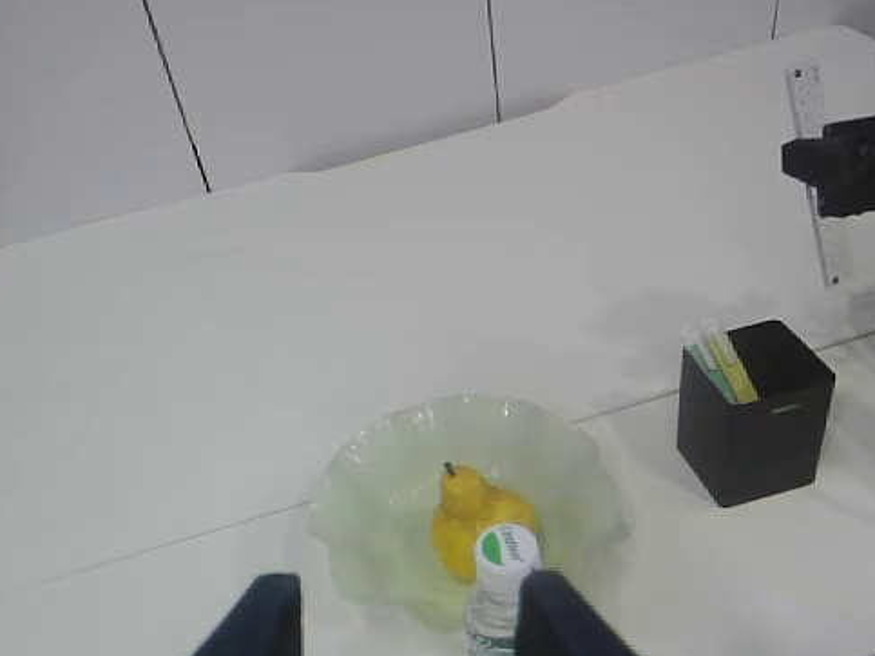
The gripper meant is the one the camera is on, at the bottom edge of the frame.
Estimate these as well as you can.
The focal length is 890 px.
Prompt: Is the bottle at (493, 631) less than 19 inches from where the fingers end?
Options: No | Yes
Response: Yes

